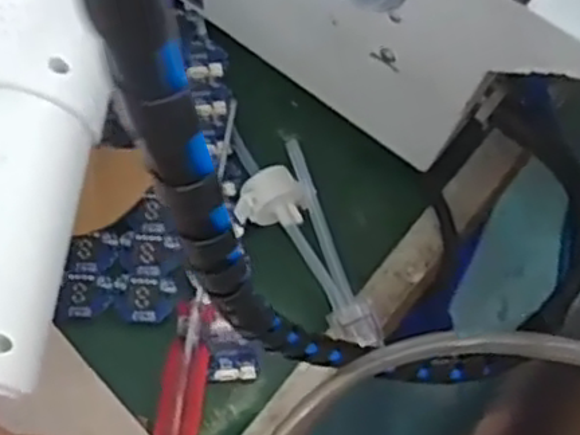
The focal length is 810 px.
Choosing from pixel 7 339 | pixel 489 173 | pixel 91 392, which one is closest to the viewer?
pixel 7 339

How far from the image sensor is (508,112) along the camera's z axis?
0.394 m

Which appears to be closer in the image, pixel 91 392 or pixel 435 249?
pixel 91 392

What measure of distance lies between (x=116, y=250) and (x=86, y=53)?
11.9 cm

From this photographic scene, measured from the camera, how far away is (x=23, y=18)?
0.297 meters

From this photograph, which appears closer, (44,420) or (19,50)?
(19,50)

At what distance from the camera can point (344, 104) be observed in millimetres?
416

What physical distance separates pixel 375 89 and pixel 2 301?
200 millimetres

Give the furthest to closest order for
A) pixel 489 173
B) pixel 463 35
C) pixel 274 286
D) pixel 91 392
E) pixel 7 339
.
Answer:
pixel 489 173
pixel 274 286
pixel 91 392
pixel 463 35
pixel 7 339

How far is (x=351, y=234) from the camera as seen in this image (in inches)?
16.50

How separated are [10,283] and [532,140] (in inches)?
9.83

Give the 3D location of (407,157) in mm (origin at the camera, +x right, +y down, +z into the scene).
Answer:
(57, -31, 417)

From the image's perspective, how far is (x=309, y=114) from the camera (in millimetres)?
442

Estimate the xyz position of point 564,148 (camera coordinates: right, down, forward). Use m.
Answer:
(0.125, -0.034, 0.399)

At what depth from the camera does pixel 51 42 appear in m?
0.297

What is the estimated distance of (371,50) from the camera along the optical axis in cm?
36.5

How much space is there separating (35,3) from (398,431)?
872 mm

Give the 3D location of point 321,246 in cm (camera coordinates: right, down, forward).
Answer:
(1.4, 1.3, 40.1)

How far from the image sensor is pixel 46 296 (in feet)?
0.957

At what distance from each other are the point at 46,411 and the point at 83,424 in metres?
0.018

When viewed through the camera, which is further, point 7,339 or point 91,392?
point 91,392

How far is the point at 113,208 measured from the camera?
15.50 inches

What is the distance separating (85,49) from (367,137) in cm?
17.6
